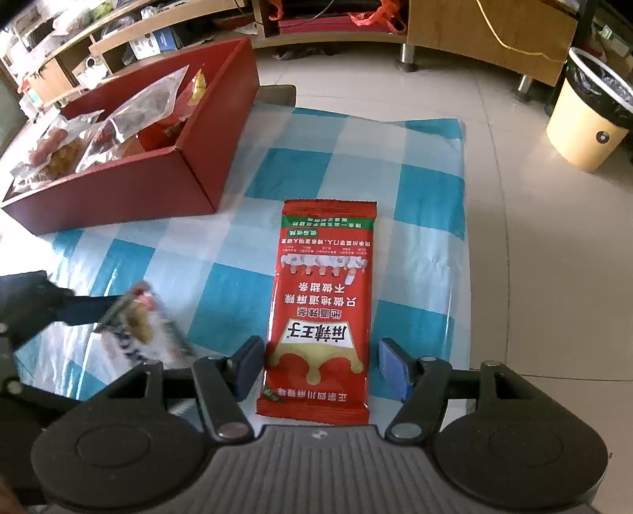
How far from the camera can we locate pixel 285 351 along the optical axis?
144mm

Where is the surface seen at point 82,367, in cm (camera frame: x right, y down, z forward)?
(-18.9, 7.4, 17.0)

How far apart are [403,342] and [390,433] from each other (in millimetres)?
110

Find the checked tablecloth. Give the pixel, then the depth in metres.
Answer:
[317, 174], 0.215 metres

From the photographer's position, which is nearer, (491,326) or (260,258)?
(260,258)

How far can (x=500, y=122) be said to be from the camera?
1.946 feet

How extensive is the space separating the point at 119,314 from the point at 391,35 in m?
0.840

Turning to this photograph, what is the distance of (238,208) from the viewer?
0.208 m

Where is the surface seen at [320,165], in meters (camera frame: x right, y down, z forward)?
(0.001, -0.085, 0.218)

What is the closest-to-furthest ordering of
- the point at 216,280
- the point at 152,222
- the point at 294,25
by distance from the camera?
the point at 216,280 → the point at 152,222 → the point at 294,25

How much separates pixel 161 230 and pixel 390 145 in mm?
198

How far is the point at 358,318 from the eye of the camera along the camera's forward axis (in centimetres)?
14.6

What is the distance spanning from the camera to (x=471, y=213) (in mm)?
496

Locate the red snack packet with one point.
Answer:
[323,308]

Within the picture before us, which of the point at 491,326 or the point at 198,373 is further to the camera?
the point at 491,326

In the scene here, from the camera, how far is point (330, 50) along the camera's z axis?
743 mm

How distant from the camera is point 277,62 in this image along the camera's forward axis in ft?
2.514

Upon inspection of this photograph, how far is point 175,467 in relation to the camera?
0.042m

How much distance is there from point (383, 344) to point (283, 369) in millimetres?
51
